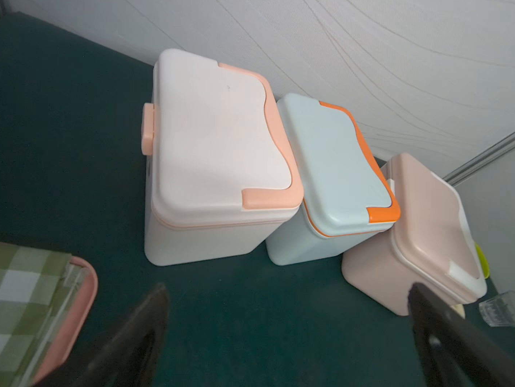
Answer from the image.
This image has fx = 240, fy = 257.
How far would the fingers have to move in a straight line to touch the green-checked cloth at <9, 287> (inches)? It's 11.4 in.
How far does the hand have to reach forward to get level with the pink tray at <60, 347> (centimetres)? Something like 6.5 cm.
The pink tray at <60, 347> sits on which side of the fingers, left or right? The answer is left.
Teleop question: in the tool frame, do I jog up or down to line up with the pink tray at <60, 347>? For pointing at the pink tray at <60, 347>, the required vertical shift in gripper coordinates is down.
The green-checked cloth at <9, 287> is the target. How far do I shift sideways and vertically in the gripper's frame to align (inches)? It's 10.0 in to the left and 4.2 in down.
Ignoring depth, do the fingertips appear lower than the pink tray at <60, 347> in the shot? No.
